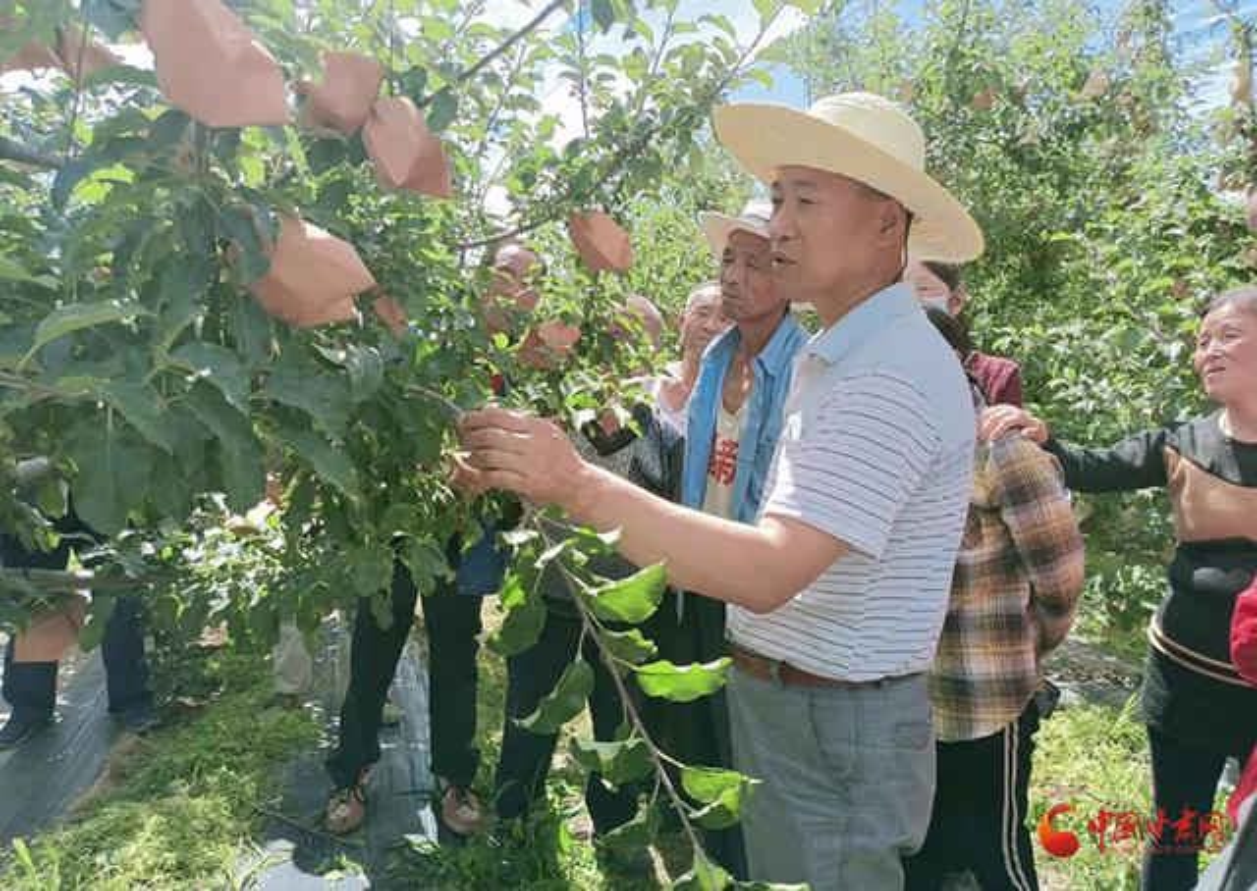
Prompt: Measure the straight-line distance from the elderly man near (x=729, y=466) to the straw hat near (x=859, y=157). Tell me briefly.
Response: Around 93 cm.

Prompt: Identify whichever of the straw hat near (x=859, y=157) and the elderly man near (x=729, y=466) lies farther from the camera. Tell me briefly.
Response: The elderly man, I'd say.

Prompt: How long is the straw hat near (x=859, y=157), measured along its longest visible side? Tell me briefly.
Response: 38 cm, roughly.

